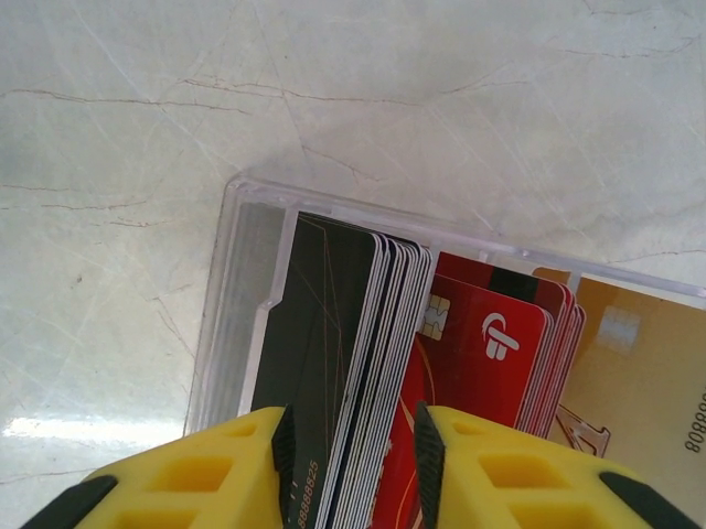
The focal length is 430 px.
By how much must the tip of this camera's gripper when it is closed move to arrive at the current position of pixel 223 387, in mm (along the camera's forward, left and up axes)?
(56, 44, -7)

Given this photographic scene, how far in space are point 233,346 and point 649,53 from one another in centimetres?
18.0

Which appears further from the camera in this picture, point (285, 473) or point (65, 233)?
point (65, 233)

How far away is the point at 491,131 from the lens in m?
0.15

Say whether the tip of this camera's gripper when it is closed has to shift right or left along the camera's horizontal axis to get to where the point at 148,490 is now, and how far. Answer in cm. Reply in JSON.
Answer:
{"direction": "left", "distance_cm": 3.0}

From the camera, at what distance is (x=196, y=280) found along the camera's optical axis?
14.0cm

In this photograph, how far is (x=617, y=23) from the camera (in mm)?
150

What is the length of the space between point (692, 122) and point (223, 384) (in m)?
0.20

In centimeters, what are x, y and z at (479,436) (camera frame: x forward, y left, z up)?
(7.4, -2.3, -2.9)

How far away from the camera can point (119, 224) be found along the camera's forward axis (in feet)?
0.43

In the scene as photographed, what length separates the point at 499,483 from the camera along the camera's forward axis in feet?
0.24

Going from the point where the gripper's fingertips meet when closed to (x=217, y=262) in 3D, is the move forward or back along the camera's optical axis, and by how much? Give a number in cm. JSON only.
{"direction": "forward", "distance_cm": 4.8}

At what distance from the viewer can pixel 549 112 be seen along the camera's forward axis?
0.497 feet

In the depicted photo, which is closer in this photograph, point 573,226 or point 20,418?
point 20,418

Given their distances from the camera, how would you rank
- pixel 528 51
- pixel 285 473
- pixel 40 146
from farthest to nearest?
pixel 528 51, pixel 40 146, pixel 285 473

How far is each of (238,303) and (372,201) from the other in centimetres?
5.6

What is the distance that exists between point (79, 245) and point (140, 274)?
1.9 cm

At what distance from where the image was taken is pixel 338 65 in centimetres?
13.6

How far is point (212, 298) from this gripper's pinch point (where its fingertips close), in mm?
72

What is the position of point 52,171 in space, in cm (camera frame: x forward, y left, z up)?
(12.6, 8.7, 2.8)

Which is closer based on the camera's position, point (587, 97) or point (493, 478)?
point (493, 478)

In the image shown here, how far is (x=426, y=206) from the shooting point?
150 millimetres

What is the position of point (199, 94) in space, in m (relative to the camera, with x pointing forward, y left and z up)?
(0.130, 0.045, 0.052)

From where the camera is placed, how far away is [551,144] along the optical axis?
0.15 m

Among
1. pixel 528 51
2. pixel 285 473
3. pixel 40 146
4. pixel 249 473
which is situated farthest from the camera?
pixel 528 51

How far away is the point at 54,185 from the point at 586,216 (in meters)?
0.18

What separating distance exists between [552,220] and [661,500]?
0.12 meters
